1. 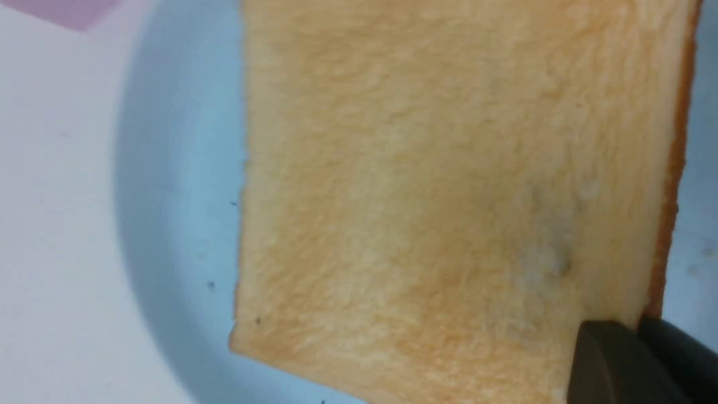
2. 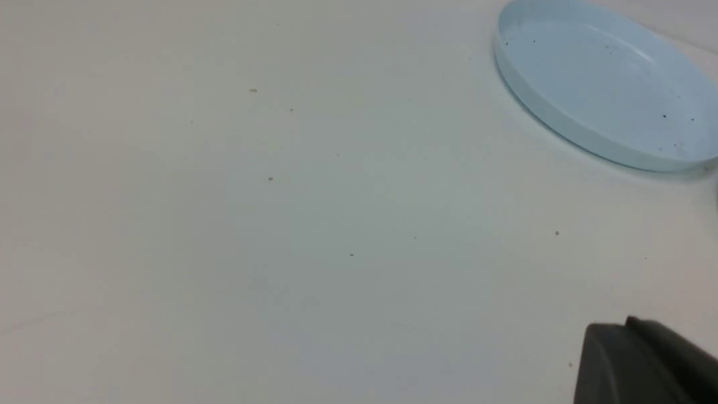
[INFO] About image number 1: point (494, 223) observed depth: 13.9 centimetres
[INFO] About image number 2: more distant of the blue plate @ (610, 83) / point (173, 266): the blue plate @ (610, 83)
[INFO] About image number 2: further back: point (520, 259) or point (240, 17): point (240, 17)
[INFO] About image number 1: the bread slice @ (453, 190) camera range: 14.2 centimetres
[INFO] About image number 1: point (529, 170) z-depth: 13.5 centimetres
